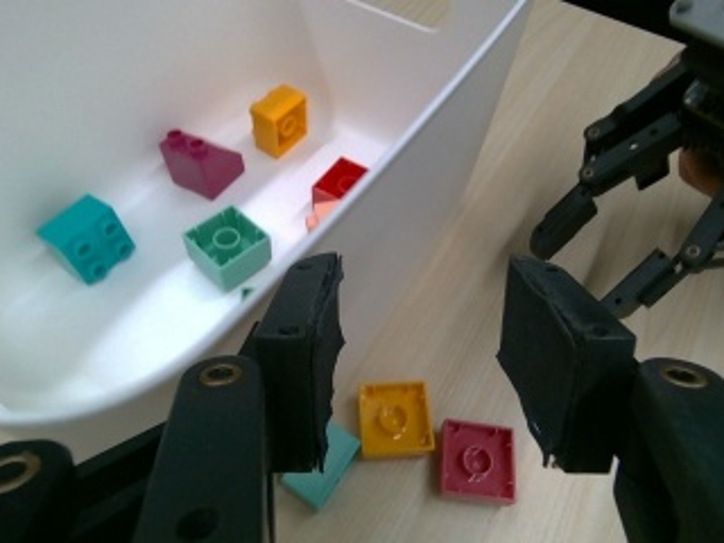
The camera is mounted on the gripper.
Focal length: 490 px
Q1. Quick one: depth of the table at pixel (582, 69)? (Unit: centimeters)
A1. 41.1 cm from the camera.

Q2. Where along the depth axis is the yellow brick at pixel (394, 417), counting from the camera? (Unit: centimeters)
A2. Approximately 22.4 cm.

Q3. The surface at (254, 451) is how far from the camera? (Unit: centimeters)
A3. It's about 5.7 cm away.

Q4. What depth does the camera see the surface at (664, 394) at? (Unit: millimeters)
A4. Roughly 61 mm from the viewpoint.

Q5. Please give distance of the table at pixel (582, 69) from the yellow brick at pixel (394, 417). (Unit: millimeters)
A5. About 351 mm apart.

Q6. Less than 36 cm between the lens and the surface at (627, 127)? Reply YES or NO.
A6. YES

